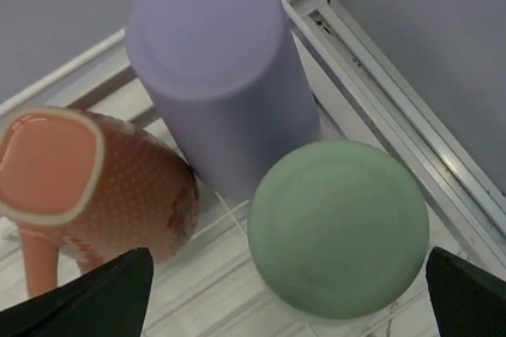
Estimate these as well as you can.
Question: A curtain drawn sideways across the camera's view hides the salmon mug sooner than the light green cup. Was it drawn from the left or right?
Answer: left

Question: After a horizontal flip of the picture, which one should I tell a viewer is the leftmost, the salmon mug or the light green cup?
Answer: the light green cup

